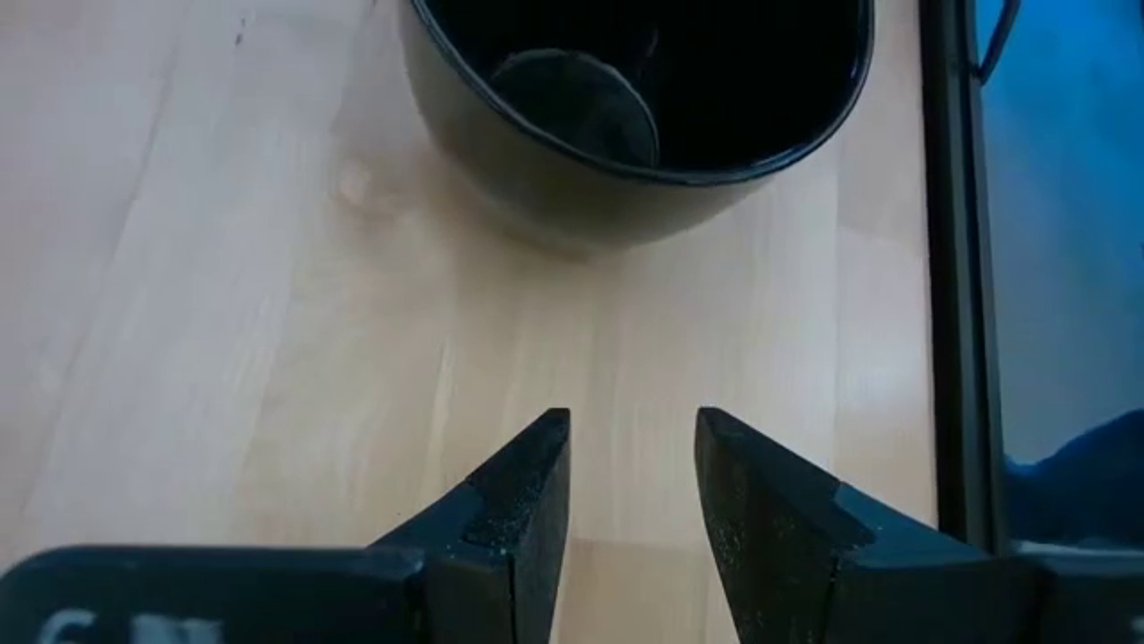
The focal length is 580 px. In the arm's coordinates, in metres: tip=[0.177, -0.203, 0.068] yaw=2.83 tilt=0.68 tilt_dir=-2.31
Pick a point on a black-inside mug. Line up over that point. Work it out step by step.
Black-inside mug: pixel (617, 110)
Spot straight below the gripper: (532, 451)
Gap right in the image: about 0.027 m
Gap up in the image: about 0.121 m
Image right, in the arm's axes = (cos(yaw), sin(yaw)) = (cos(2.83), sin(2.83)) = (-0.952, 0.307)
Image up, in the arm's axes = (-sin(yaw), cos(yaw)) = (-0.307, -0.952)
Move = gap right * image right + gap up * image up = 0.027 * (-0.952, 0.307) + 0.121 * (-0.307, -0.952) = (-0.063, -0.107) m
New position = tip + move = (0.177, -0.203) + (-0.063, -0.107) = (0.114, -0.310) m
Length of the move = sqrt((-0.063)^2 + (-0.107)^2) = 0.124 m
Lined up already (within 0.02 m)? 0.124 >= 0.02, so no
